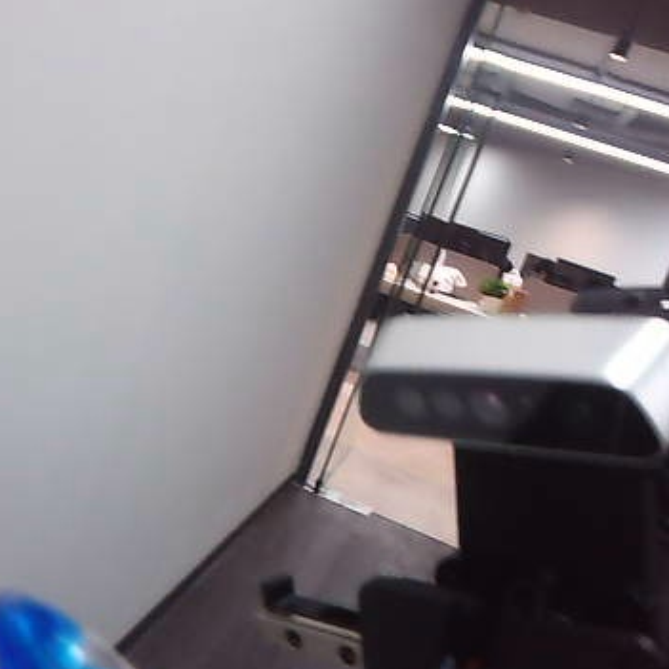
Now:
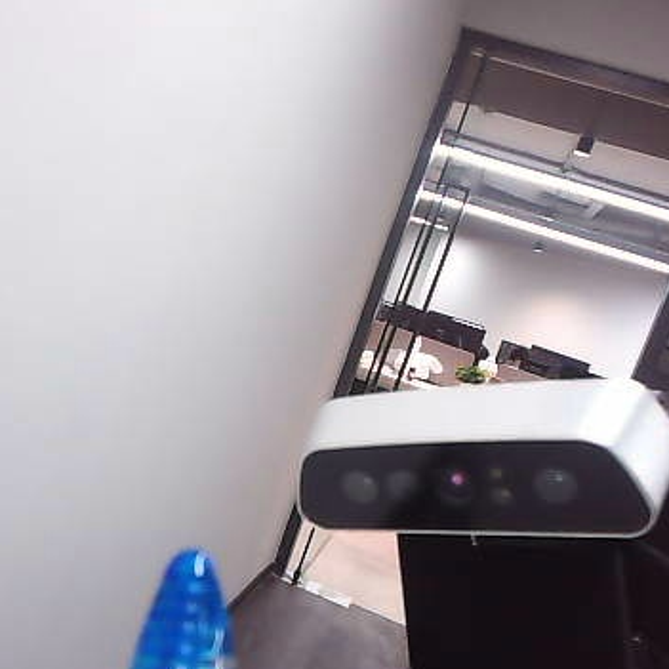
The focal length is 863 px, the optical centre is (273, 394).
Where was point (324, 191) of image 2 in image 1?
[354, 96]
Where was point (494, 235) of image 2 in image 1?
[524, 144]
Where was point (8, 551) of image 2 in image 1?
[48, 454]
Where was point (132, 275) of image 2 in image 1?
[164, 181]
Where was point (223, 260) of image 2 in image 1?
[253, 167]
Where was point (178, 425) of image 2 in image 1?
[207, 335]
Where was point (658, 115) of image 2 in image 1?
out of view
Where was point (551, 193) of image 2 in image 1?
[583, 100]
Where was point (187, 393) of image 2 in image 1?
[216, 303]
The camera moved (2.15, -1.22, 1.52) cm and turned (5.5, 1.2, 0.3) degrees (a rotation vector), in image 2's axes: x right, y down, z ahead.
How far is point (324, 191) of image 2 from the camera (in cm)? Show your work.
Same point in image 1: (354, 96)
Lens distortion: small
Without the rotation = (354, 96) rotated by (-5.5, -1.2, -0.3) degrees = (332, 186)
Shift in x = 332 − 324 = 8 px, too small to triangulate
Depth ≈ 202.9 cm
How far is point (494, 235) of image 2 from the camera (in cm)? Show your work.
Same point in image 1: (524, 144)
Lens distortion: small
Without the rotation = (524, 144) rotated by (-5.5, -1.2, -0.3) degrees = (498, 232)
Shift in x = 498 − 494 = 4 px, too small to triangulate
Depth ≈ 339.4 cm
